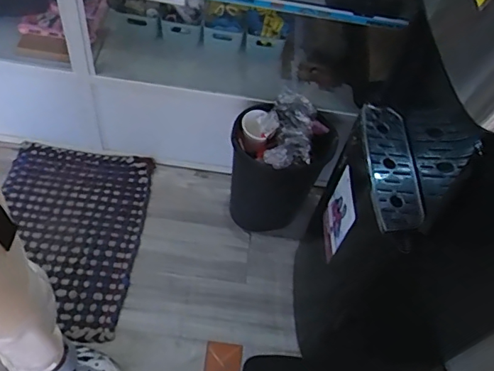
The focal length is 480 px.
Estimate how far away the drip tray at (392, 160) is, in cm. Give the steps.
Edge pixels: (377, 106), (401, 231)
Physical size: about 19.6 cm
Size in the image = sqrt((401 - 377)^2 + (231 - 106)^2) = 127 px
Depth = focal length * physical size / size in the image = 480 * 19.6 / 127 = 74.1 cm
